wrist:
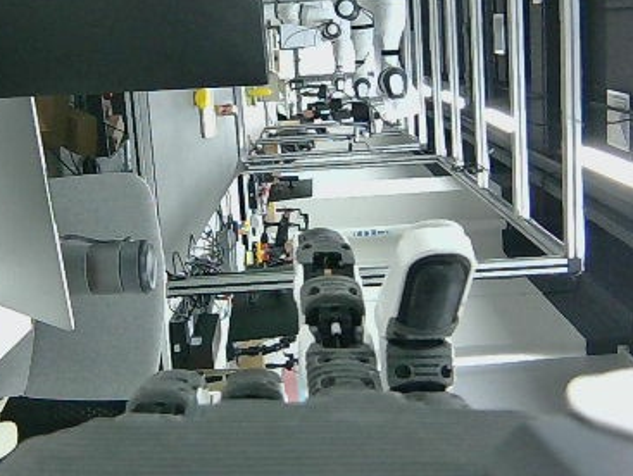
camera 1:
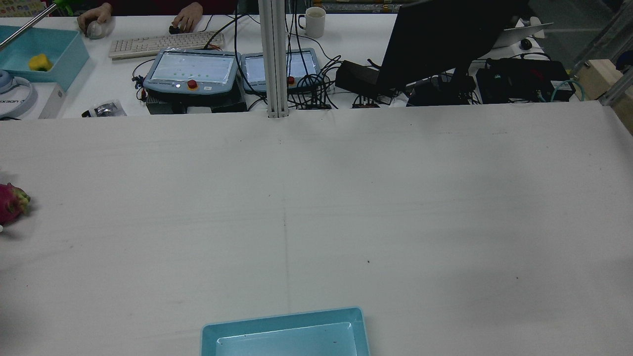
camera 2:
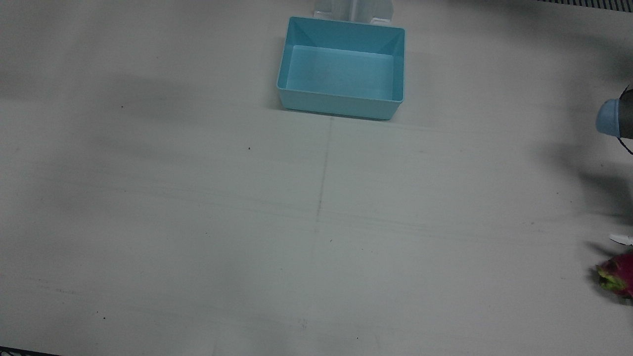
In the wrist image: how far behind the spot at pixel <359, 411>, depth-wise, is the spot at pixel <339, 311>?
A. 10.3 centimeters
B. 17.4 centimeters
A
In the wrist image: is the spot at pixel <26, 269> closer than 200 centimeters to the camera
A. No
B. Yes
B
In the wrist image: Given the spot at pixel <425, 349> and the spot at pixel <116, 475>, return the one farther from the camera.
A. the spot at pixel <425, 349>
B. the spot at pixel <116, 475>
A
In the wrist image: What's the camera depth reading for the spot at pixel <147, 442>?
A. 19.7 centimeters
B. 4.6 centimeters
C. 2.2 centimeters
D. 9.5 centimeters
D
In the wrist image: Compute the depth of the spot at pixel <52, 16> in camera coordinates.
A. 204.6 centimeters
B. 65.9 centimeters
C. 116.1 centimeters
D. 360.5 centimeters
B
